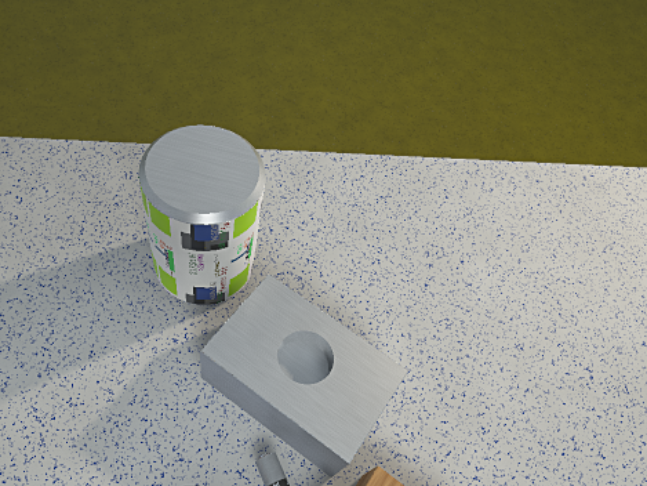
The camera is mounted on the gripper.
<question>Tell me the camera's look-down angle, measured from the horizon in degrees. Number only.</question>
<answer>55</answer>
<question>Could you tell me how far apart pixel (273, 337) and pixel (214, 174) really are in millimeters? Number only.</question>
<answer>104</answer>
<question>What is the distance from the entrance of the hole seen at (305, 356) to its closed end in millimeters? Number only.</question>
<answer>16</answer>
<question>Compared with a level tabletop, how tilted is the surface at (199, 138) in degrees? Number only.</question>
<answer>0</answer>
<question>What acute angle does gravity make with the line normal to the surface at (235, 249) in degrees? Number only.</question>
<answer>90</answer>
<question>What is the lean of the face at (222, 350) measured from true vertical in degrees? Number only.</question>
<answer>90</answer>
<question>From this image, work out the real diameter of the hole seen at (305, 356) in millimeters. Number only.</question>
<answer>35</answer>
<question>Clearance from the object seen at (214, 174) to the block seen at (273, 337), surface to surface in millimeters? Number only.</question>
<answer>19</answer>
